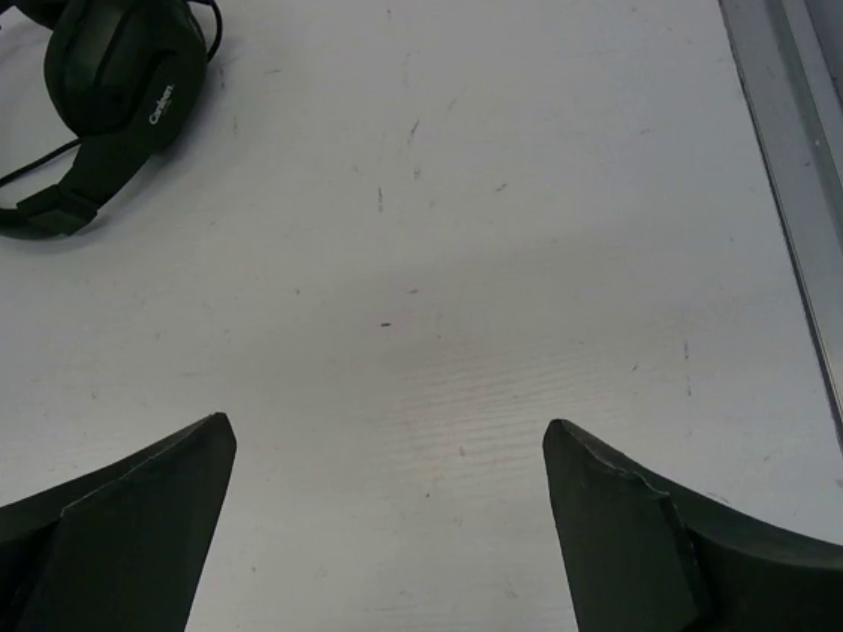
> If the metal rail at column 816, row 255 should be pushed away from the headband at column 32, row 217, do the fingers go on its left or right side in the camera image?
left
> Suppose a detector swapped the horizontal pixel positions of the metal rail at column 816, row 255 and the headband at column 32, row 217, with x growing rightward. Would the x-value it gives the headband at column 32, row 217 be too large or too small?
too large
